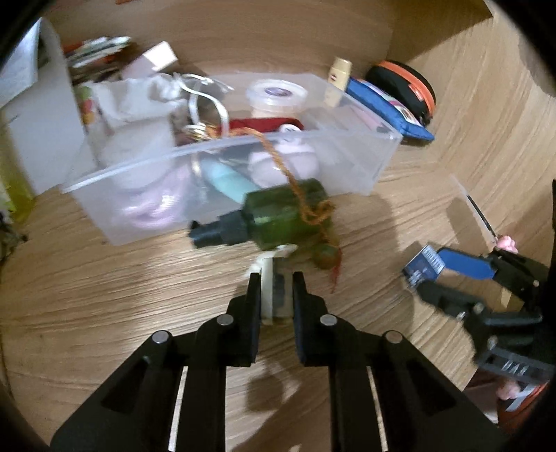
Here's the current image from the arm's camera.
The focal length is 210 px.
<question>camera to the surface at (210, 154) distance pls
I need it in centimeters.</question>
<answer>11.1 centimeters</answer>
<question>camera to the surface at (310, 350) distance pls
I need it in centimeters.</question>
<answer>6.4 centimeters</answer>
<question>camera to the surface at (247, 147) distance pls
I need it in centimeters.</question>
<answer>11.7 centimeters</answer>
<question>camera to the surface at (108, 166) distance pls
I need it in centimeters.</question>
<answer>11.7 centimeters</answer>
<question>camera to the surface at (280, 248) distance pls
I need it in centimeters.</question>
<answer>14.3 centimeters</answer>
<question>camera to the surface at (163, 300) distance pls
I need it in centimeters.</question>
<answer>12.2 centimeters</answer>
